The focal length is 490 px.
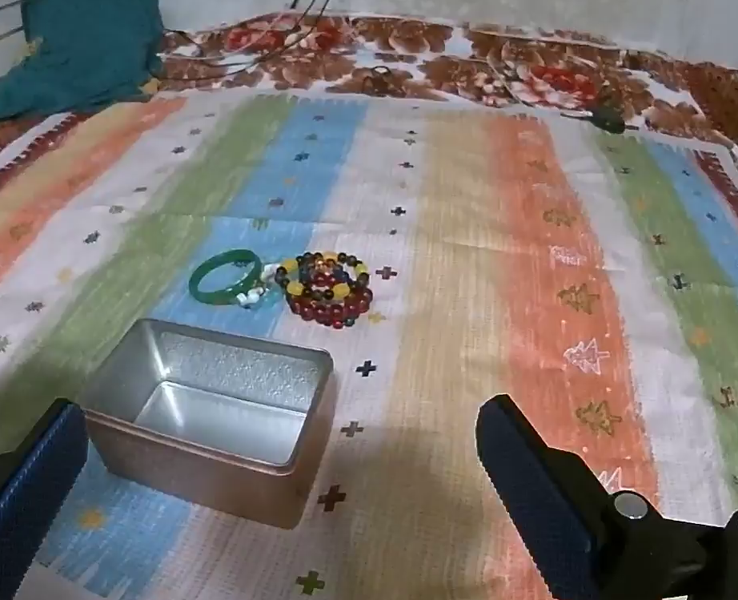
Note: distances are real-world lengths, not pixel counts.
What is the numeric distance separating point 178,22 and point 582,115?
3.250 ft

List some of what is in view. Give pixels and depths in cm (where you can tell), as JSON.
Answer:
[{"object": "green bangle", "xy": [224, 274]}, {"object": "striped cloth", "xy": [532, 310], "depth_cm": 43.1}]

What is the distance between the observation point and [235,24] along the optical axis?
3.393 ft

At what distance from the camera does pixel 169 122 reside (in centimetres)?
73.8

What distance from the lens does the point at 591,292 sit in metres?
0.450

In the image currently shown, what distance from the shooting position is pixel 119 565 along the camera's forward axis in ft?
0.749

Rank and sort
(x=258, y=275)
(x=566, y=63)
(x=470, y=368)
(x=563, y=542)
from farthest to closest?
(x=566, y=63)
(x=258, y=275)
(x=470, y=368)
(x=563, y=542)

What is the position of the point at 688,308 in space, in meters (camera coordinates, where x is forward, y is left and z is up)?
(0.438, -0.338, -0.013)

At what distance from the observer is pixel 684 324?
0.421 metres

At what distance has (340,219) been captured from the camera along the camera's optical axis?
0.529 metres

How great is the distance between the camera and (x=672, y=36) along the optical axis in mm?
878

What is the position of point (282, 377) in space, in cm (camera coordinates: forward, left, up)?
(32.5, 5.7, -5.2)

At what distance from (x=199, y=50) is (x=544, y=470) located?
1.151m

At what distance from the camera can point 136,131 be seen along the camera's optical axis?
0.715m

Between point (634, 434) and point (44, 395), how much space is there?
1.518ft

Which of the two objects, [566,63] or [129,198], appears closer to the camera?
[129,198]

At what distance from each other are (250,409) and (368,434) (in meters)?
0.086

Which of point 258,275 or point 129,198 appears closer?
point 258,275
